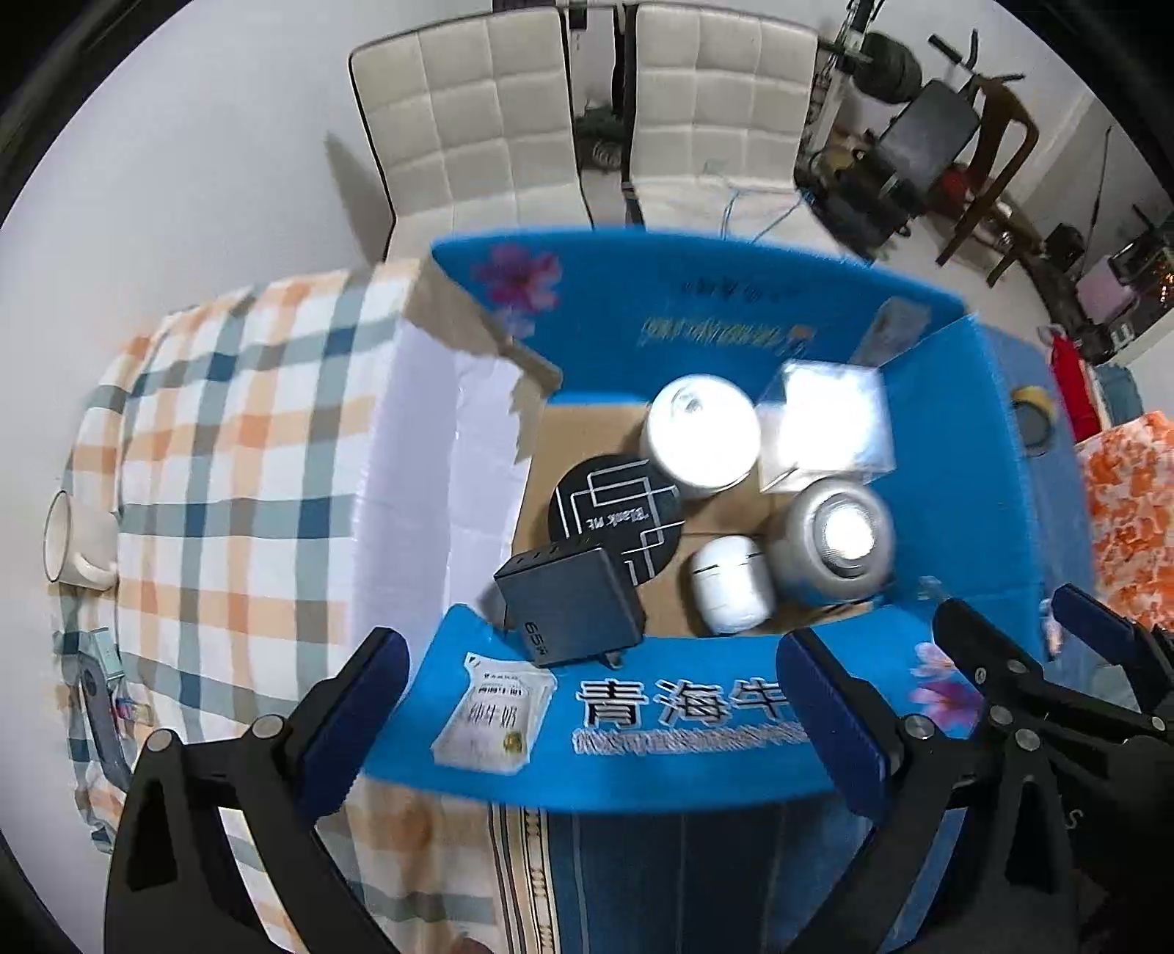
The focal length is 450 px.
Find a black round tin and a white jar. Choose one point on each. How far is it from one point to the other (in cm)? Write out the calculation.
Black round tin: pixel (617, 514), depth ≈ 24.2 cm
White jar: pixel (700, 434), depth ≈ 24.7 cm
Offset in the image plane ≈ 6.6 cm
Depth offset = 24.7 − 24.2 = 0.5 cm
Straight-line distance = √(offset in the image plane² + depth offset²) = √(6.6² + 0.5²) = 6.6 cm
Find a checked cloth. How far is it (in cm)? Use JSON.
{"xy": [221, 478], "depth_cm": 28.0}
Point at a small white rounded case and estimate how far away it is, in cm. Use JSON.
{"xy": [729, 593], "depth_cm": 23.5}
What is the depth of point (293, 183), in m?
0.58
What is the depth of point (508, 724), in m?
0.18
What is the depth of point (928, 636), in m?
0.21
